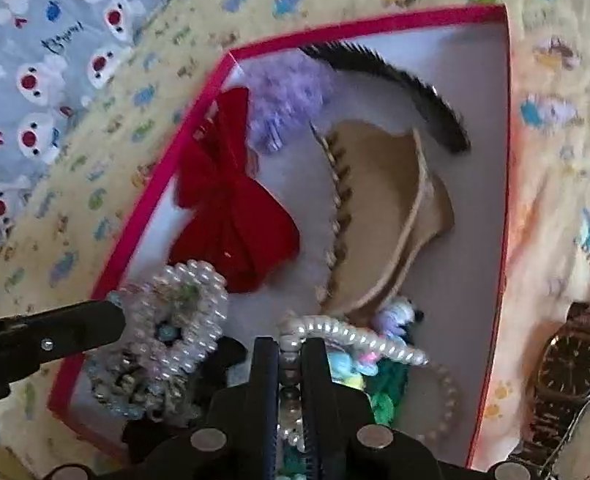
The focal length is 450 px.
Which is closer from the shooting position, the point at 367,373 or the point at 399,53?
the point at 367,373

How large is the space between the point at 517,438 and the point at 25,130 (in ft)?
1.72

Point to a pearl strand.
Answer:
[362, 336]

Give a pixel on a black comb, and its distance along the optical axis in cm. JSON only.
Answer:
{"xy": [399, 83], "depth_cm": 25.1}

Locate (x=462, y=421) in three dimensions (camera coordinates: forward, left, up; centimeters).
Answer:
(14.5, -6.1, -6.5)

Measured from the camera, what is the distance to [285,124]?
26.6 cm

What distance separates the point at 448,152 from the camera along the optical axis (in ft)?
0.70

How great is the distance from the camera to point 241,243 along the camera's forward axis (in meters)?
0.23

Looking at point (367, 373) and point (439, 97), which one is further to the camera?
point (439, 97)

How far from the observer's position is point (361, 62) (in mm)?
261

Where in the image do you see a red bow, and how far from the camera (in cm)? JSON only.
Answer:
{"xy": [234, 201], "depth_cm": 23.6}

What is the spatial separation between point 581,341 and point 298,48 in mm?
240

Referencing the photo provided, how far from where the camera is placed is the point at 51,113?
45.6 centimetres

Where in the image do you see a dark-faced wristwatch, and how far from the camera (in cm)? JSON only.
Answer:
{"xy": [571, 377], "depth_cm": 13.9}

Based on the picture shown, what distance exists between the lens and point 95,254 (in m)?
0.31

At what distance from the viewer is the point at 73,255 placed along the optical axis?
0.33 m

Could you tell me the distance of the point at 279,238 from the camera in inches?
8.70

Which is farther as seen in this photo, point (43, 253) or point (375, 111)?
point (43, 253)

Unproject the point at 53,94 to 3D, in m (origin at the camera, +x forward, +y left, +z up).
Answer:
(0.448, 0.279, 0.167)

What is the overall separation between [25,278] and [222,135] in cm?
23.8

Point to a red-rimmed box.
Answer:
(498, 201)

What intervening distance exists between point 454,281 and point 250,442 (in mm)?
123
